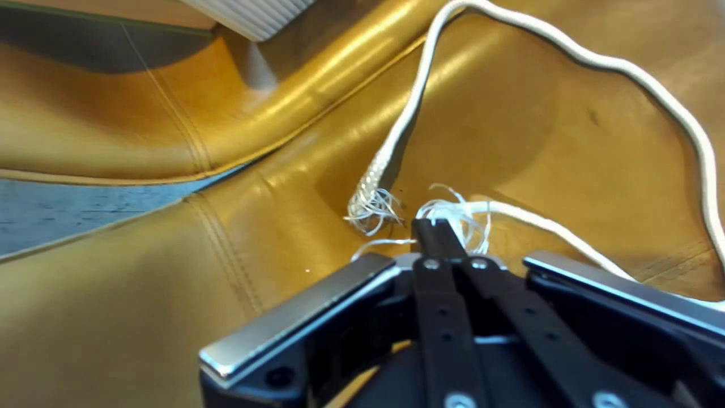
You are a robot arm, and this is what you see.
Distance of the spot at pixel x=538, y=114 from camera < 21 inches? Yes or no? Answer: Yes
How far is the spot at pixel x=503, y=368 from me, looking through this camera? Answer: Somewhere near 3.4 inches.
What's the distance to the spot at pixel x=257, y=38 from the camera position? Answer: I'd say 12.8 inches.
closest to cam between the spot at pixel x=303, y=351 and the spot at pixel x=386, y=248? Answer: The spot at pixel x=303, y=351 is in front.
